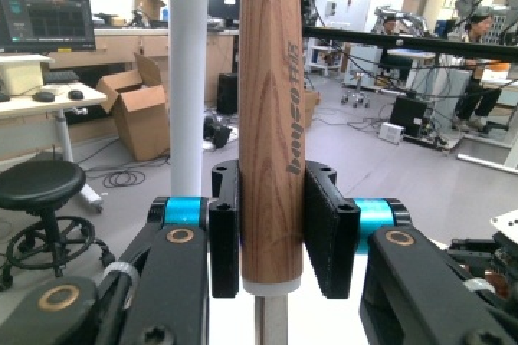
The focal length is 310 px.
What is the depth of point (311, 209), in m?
0.092
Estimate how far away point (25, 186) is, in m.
1.086
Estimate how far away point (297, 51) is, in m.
0.098
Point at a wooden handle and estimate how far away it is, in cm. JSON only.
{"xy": [271, 104], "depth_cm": 9.5}
